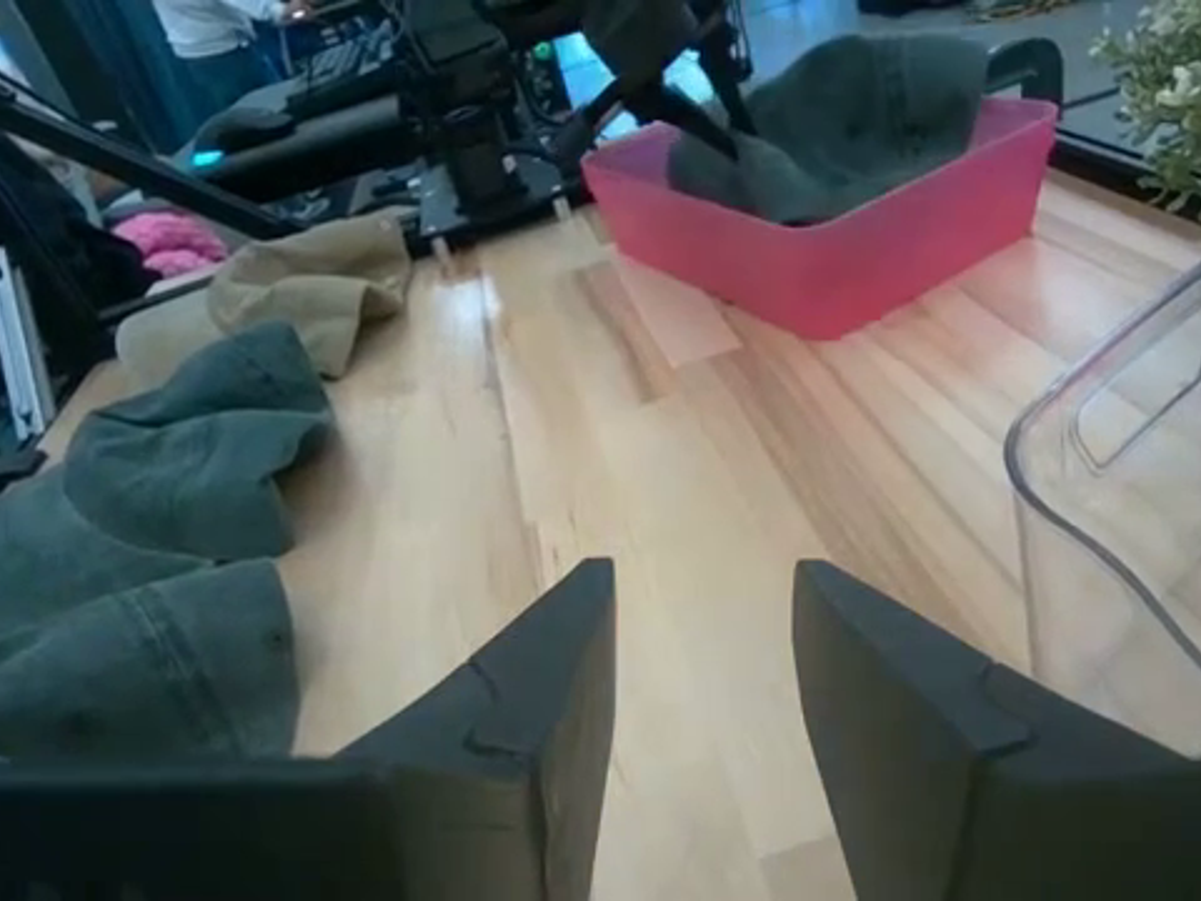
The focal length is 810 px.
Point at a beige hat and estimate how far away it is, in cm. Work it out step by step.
Pixel: (304, 296)
Opposite edges: (121, 357), (408, 279)
Apparent size = √((408 - 121)² + (357 - 279)²) = 297 px
Real size ≈ 20.7 cm
Depth = focal length · real size / apparent size = 810 · 20.7 / 297 = 56.5 cm
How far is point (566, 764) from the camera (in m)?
0.068
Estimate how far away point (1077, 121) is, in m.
0.538
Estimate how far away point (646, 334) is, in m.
0.479
